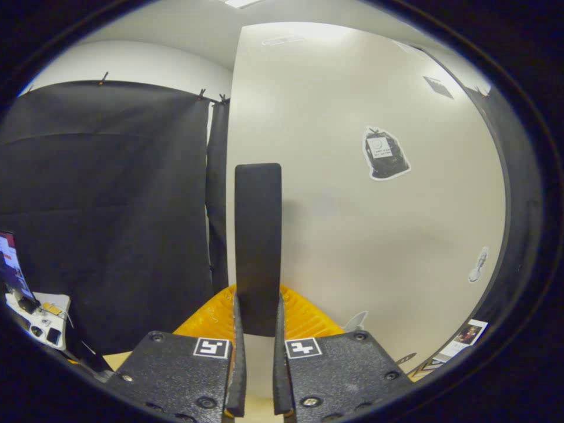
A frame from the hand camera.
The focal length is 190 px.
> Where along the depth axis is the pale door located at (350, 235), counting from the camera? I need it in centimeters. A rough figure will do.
Approximately 15 centimeters
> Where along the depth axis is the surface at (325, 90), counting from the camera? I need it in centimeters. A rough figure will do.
Approximately 15 centimeters
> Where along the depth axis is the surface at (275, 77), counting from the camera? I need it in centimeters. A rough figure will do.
Approximately 17 centimeters
